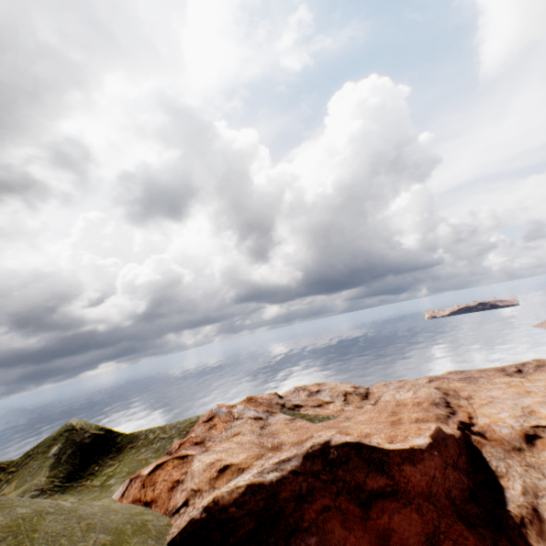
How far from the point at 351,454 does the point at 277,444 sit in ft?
23.6

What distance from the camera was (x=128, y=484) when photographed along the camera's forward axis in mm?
19111

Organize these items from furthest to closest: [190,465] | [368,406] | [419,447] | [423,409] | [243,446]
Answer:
[368,406] → [423,409] → [243,446] → [419,447] → [190,465]

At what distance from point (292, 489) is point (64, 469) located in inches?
882

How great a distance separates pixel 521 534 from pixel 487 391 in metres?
22.9

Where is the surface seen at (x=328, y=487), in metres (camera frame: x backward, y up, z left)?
(-16.30, -11.89, -3.07)

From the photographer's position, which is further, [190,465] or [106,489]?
[106,489]

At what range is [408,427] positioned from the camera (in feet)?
84.2

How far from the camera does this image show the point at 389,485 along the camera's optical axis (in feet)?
55.8

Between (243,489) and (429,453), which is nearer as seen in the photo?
(243,489)

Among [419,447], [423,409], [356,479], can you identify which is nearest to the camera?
[356,479]

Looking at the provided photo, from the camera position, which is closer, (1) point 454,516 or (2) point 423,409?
(1) point 454,516

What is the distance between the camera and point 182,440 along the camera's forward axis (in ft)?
72.7

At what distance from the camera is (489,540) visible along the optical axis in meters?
17.2

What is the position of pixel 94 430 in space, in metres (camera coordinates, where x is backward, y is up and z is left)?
(-29.61, -16.10, 18.13)

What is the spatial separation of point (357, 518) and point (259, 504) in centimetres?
546

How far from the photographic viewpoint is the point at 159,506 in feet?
53.7

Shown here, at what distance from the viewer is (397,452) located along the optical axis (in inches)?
715

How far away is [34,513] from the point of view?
39.6ft

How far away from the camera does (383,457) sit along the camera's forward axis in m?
17.8

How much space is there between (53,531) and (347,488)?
548 inches

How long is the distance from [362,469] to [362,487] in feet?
2.93

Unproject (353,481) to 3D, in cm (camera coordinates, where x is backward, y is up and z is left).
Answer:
(-1684, -1190, -458)
